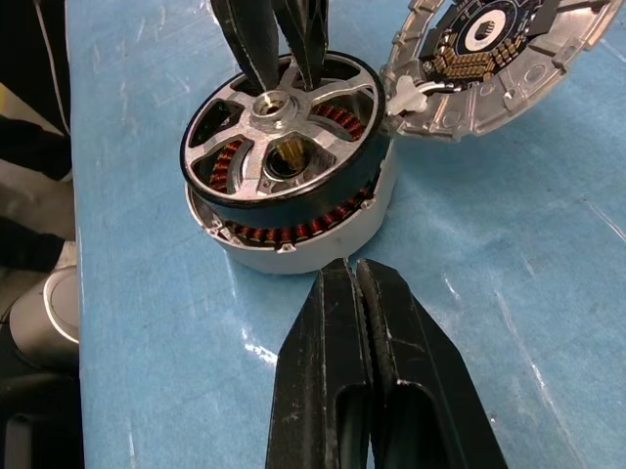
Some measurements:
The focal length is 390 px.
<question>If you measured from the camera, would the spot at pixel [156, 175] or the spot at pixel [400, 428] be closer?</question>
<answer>the spot at pixel [400, 428]</answer>
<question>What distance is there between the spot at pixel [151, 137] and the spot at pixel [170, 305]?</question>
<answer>12.1 centimeters</answer>
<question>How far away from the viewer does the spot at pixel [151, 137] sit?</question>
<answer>24.3 centimeters</answer>
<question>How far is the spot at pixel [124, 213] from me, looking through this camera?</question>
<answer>21.5 centimeters</answer>
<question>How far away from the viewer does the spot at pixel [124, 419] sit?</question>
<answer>15.7 centimeters</answer>
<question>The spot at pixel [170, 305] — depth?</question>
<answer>17.8 centimeters</answer>
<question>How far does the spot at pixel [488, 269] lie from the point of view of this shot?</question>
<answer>15.4 centimeters</answer>
